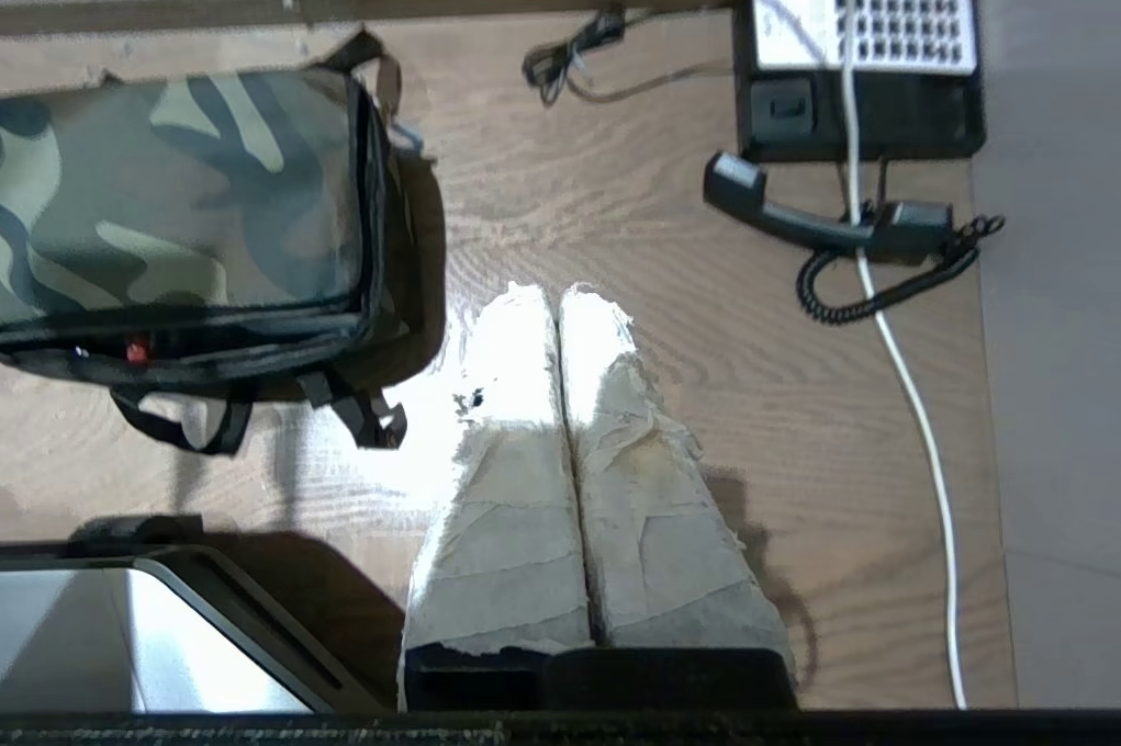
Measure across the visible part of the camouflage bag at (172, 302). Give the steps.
True size ≈ 29.6 cm
Edges: (163, 81), (178, 446)
Size in pixels = sqrt((178 - 163)^2 + (446 - 81)^2) = 365 px
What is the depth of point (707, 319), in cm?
66.4
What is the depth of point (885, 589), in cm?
63.4
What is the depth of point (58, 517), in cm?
67.4
